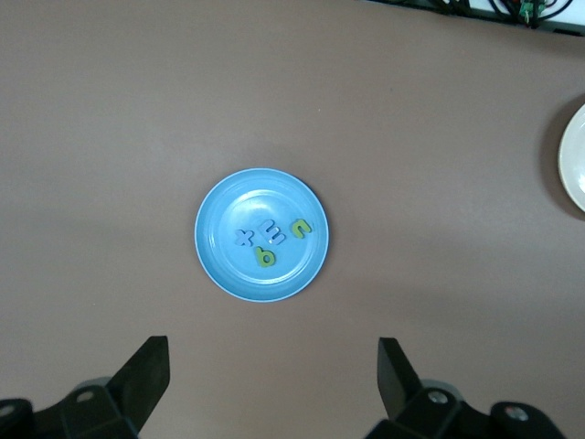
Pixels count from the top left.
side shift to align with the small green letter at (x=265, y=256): left by 4cm
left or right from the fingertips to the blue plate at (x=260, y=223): left
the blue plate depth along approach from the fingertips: 38cm
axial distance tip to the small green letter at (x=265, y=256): 38cm
